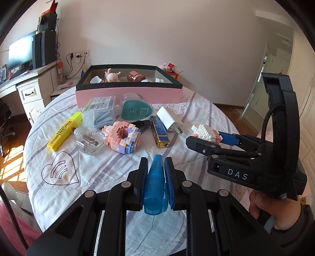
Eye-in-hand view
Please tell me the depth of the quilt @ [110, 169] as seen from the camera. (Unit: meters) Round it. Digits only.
0.15
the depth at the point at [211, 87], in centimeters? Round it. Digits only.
188
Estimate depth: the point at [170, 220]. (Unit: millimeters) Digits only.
111
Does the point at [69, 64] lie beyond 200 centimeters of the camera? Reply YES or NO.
NO.
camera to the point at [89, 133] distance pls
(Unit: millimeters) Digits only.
184
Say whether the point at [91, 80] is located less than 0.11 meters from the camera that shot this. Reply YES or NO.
NO.
